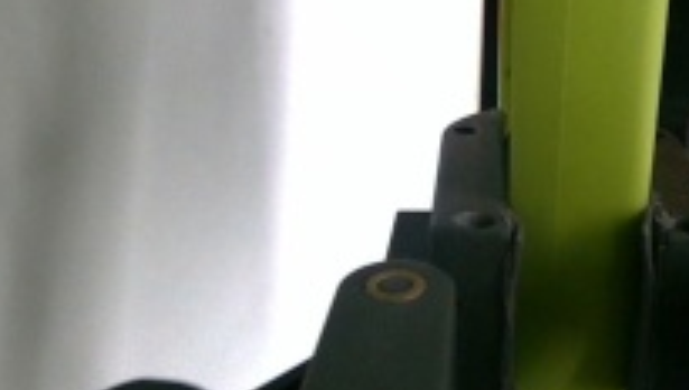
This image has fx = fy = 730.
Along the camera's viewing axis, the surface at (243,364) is 20.6 centimeters out.
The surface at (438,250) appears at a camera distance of 7.7 centimeters.
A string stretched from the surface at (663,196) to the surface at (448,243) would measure 2.4 centimeters.
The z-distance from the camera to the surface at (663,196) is 7.6 centimeters.
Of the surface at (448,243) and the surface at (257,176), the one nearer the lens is the surface at (448,243).
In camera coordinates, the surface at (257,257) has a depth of 20.7 centimeters.
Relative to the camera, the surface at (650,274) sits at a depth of 7.2 centimeters.
